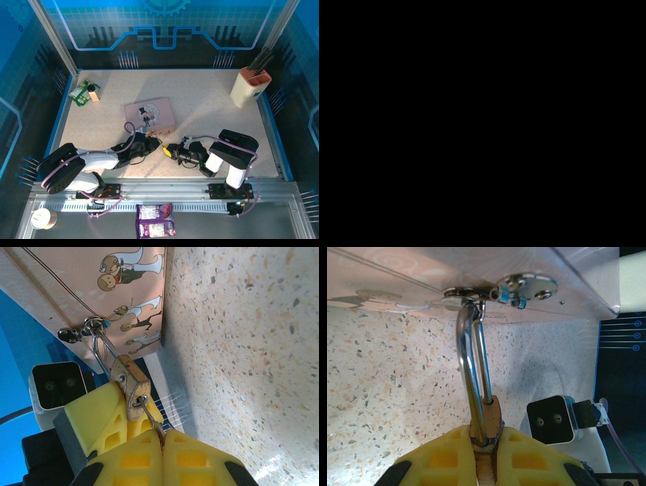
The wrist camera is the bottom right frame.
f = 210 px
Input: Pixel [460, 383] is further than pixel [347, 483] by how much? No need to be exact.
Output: about 6 centimetres
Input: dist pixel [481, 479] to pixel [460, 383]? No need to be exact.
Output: about 8 centimetres
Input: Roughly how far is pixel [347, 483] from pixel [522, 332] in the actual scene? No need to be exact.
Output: about 19 centimetres
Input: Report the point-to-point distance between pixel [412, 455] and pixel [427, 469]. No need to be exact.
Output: about 1 centimetre
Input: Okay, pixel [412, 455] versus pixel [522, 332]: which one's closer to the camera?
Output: pixel [412, 455]
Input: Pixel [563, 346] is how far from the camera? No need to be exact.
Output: about 35 centimetres
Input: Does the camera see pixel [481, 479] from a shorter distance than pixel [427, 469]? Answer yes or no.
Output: no
